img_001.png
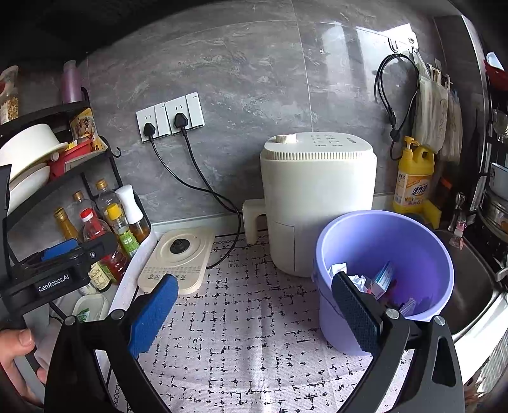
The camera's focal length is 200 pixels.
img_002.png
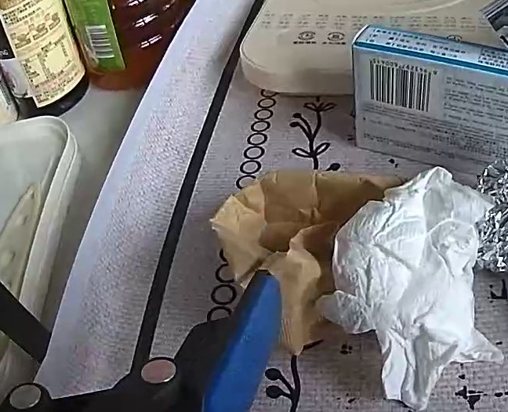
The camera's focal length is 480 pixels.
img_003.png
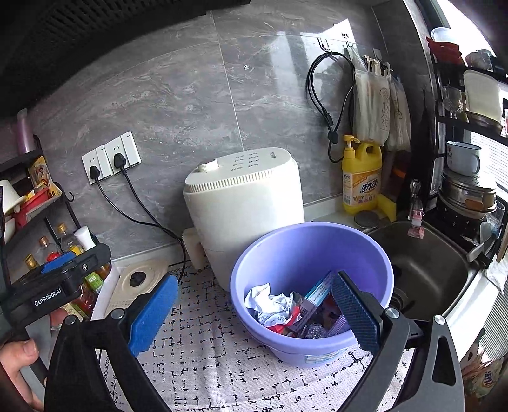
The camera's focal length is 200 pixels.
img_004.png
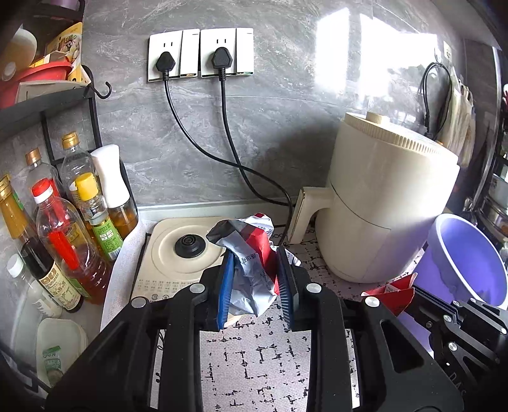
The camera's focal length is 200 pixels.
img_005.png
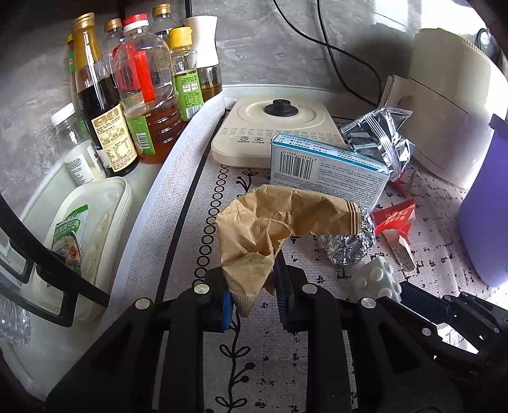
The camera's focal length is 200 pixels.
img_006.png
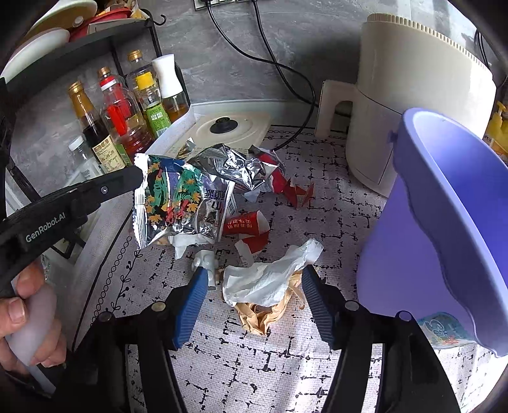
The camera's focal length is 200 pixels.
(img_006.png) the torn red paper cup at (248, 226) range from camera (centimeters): 21.9
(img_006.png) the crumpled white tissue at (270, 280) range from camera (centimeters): 14.5
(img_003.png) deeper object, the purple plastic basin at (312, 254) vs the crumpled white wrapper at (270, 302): purple plastic basin
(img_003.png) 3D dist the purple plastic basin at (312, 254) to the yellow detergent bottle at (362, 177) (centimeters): 33.4
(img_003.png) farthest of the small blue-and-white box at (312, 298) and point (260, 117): point (260, 117)
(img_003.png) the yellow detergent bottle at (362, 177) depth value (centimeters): 48.9
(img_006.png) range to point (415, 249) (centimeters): 7.6
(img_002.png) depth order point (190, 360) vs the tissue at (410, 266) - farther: tissue at (410, 266)
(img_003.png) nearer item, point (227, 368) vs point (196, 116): point (227, 368)
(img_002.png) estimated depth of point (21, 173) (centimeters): 26.7
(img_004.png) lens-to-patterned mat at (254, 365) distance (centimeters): 18.8
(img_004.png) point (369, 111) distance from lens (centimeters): 34.2
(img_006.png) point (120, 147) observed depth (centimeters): 30.9
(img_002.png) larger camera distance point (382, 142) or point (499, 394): point (382, 142)
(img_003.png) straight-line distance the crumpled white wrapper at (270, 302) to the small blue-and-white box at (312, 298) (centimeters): 5.9
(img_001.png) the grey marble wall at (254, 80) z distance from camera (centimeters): 37.0
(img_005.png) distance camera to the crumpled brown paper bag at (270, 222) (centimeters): 10.4
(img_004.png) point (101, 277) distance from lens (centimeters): 22.6
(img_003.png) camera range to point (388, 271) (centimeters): 17.5
